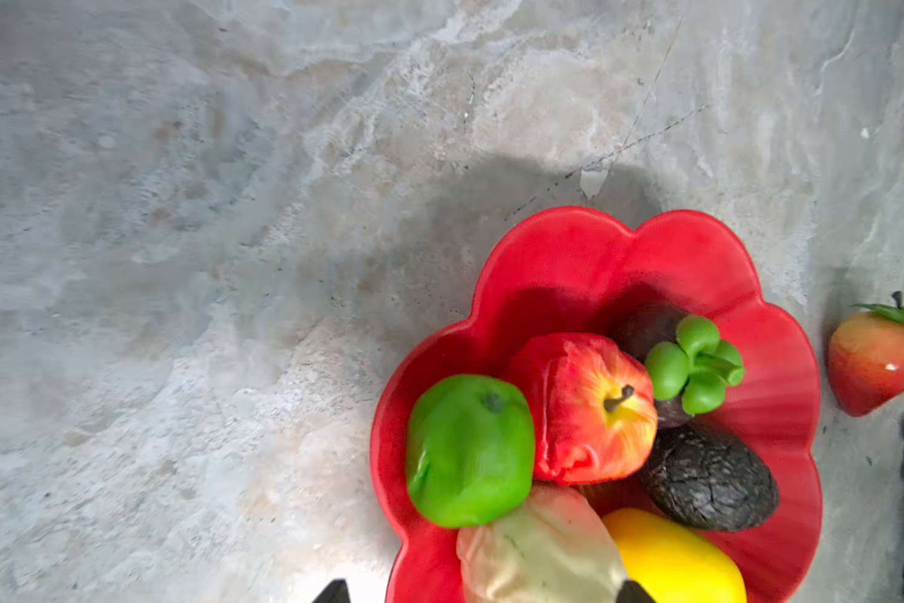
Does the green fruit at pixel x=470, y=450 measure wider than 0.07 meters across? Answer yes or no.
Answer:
no
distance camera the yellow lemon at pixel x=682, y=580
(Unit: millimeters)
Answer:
191 millimeters, roughly.
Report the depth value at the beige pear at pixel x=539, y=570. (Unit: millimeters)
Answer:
About 153 millimeters.
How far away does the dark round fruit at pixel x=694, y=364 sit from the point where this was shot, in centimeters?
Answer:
Looks like 19.1 centimeters.
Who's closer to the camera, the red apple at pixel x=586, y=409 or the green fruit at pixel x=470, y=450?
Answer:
Pretty sure it's the green fruit.
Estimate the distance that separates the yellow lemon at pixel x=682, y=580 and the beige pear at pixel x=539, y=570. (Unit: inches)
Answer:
3.3 inches
